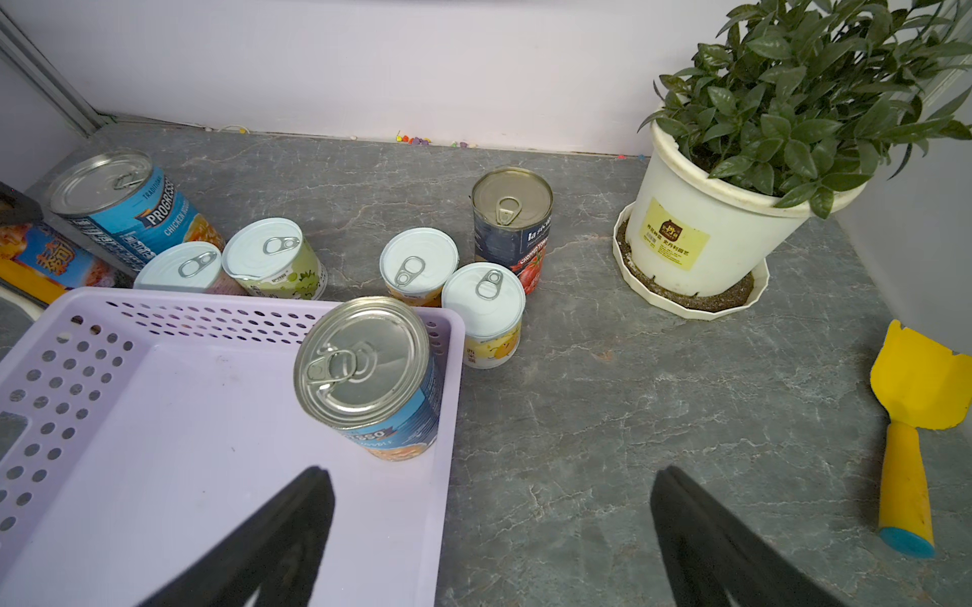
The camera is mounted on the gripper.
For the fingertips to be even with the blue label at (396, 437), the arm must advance 10 centimeters.
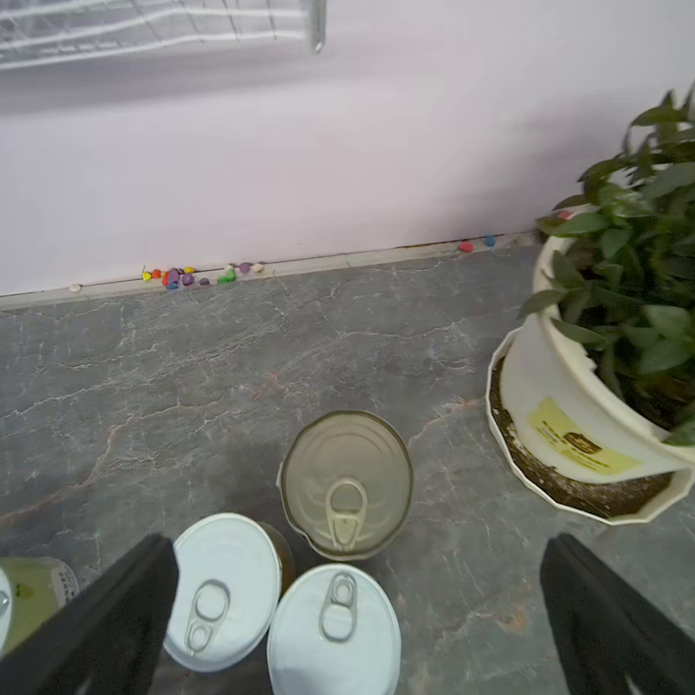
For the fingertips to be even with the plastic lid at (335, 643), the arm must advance 6 centimeters.
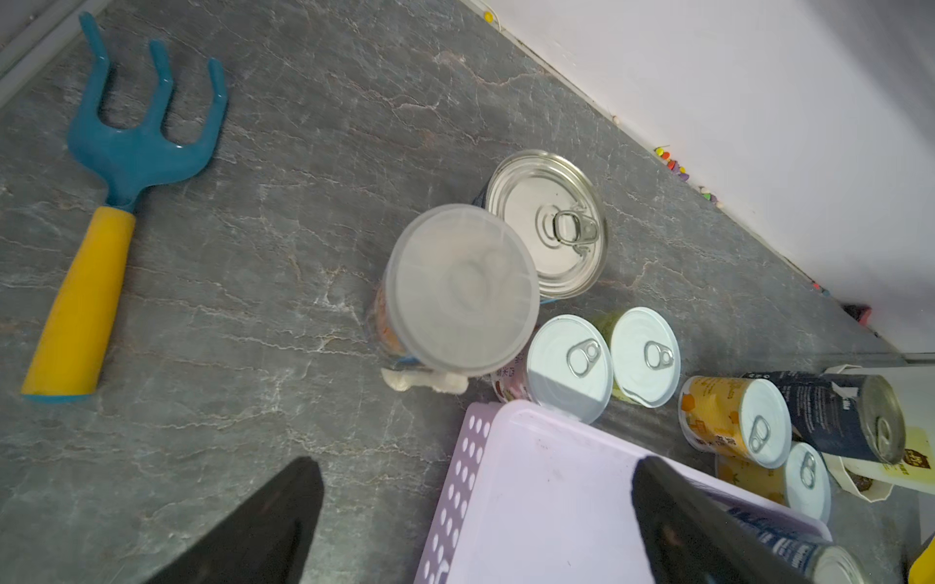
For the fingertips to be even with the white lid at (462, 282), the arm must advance 5 centimeters.
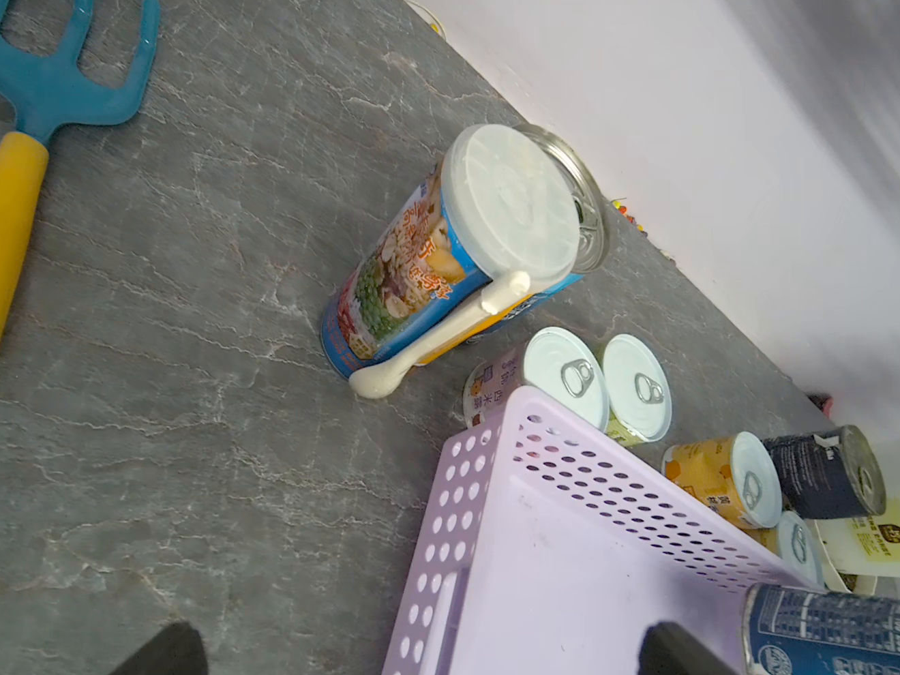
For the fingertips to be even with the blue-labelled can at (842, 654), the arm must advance 11 centimeters.
